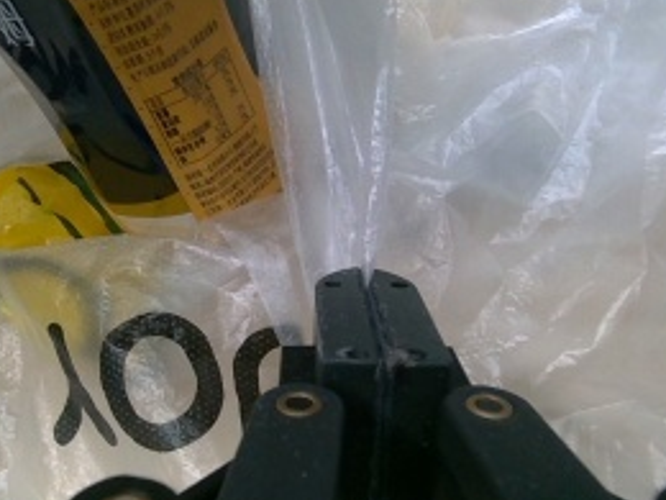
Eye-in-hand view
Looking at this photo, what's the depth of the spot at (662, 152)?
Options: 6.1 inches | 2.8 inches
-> 6.1 inches
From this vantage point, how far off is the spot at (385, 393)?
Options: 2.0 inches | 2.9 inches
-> 2.9 inches
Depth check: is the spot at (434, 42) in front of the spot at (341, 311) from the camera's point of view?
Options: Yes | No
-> No
